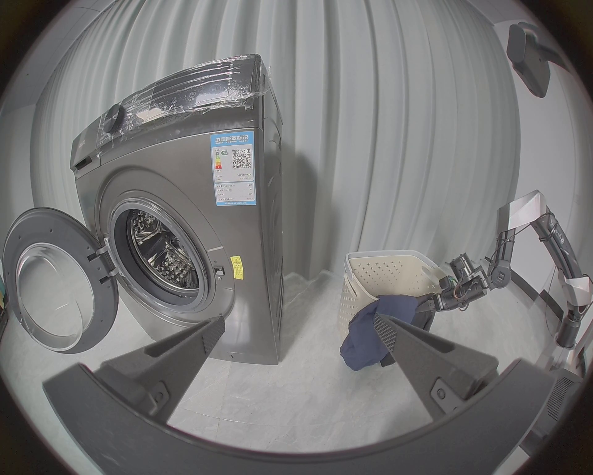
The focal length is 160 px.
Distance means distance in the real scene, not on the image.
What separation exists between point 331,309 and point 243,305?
0.57 m

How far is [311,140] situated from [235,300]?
690 mm

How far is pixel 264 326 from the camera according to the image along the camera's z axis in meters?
0.38

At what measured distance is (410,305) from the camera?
37.6 cm

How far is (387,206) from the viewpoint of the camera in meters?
0.78

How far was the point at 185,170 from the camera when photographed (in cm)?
21.3

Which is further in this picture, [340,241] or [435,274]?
[340,241]

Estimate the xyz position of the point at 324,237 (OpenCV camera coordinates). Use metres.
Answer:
(0.155, 0.004, 0.883)

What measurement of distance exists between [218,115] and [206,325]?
25.3cm

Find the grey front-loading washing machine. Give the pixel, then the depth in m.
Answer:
[186,203], 0.242 m

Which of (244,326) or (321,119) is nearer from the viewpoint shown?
(244,326)

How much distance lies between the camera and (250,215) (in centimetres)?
24.8

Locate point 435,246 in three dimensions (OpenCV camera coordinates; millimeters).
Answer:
(1046, 65, 971)

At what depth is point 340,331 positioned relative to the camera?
0.64 metres

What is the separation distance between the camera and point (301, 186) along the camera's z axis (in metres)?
0.77

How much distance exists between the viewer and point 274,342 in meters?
0.41

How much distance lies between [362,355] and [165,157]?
2.107ft

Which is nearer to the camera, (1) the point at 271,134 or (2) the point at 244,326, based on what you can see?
(1) the point at 271,134
